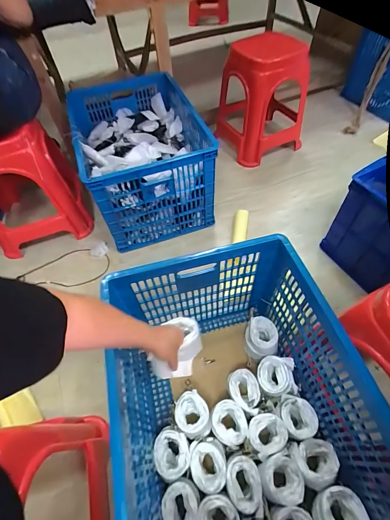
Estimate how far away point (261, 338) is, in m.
0.80
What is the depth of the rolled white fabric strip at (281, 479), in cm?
67.8
